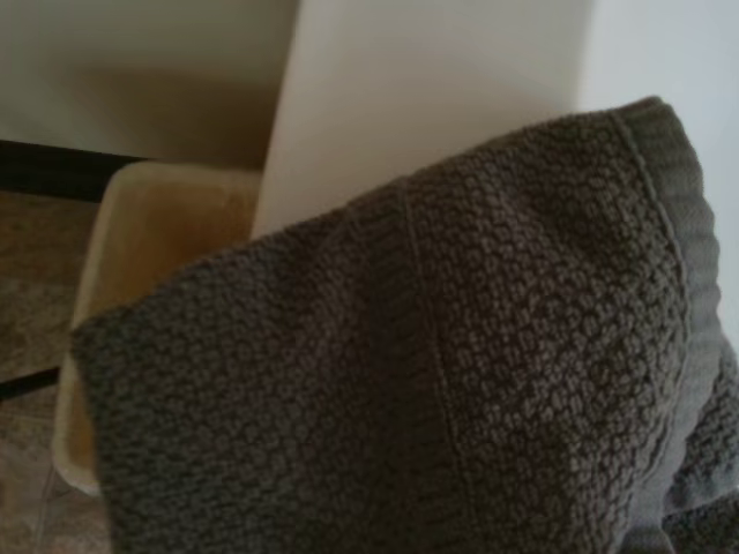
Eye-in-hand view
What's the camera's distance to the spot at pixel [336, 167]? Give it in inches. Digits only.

10.8

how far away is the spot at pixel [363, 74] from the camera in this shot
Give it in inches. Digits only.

11.2

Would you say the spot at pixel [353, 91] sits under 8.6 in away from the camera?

no

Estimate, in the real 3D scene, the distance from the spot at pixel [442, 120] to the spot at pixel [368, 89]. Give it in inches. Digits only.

1.3

